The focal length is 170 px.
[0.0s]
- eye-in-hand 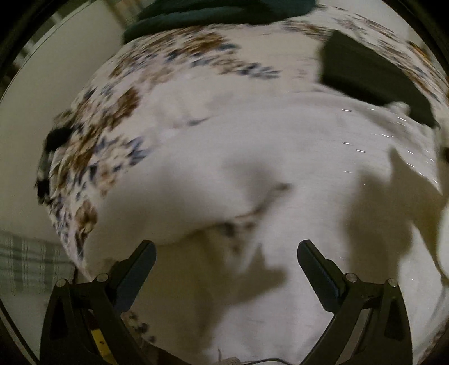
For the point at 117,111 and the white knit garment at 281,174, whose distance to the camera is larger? point at 117,111
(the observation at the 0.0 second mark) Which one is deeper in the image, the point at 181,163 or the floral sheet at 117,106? floral sheet at 117,106
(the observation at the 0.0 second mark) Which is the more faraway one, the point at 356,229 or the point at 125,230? point at 125,230
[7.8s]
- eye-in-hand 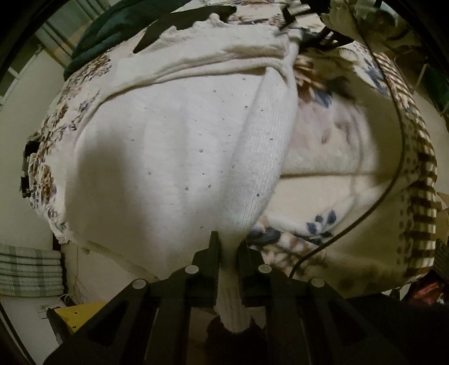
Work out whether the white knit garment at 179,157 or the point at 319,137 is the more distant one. white knit garment at 179,157
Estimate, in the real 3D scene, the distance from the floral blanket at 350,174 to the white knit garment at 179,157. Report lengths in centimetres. 21.5
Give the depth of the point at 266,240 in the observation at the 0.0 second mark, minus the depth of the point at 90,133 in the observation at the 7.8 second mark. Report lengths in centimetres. -9.1
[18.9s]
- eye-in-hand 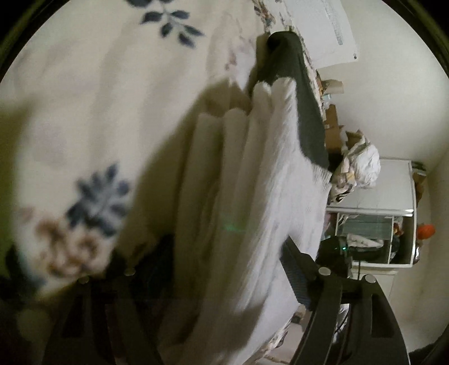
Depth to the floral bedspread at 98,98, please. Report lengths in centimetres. 5.6
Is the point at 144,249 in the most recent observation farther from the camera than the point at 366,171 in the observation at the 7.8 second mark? No.
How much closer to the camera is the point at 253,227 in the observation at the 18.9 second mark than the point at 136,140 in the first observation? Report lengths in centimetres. 19.8
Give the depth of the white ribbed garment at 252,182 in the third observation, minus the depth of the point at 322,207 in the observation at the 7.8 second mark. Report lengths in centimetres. -7.3
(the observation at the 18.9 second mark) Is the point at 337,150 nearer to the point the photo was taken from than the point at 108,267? No.
